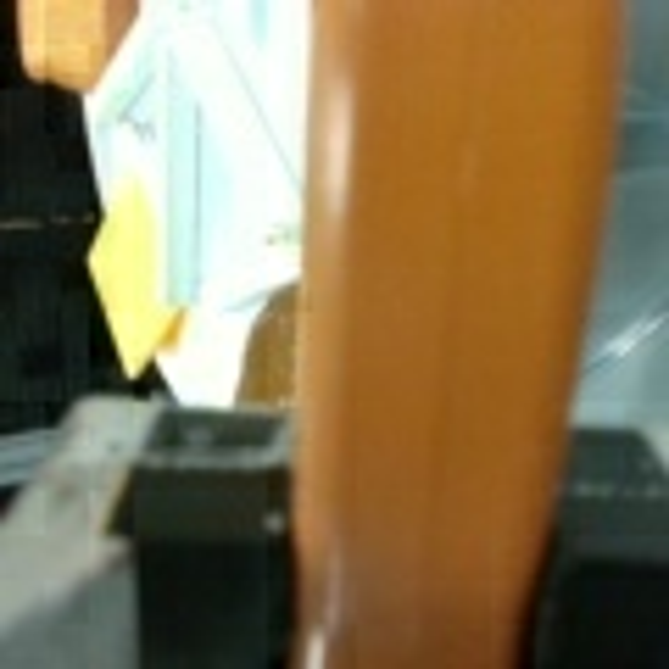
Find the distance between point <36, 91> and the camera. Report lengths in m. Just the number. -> 0.653
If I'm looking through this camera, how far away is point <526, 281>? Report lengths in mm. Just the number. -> 47
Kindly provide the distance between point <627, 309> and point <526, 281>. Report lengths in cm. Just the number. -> 21.3
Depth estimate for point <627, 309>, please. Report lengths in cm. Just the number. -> 24.8
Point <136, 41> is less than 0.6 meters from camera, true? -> yes
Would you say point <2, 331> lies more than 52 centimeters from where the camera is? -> yes
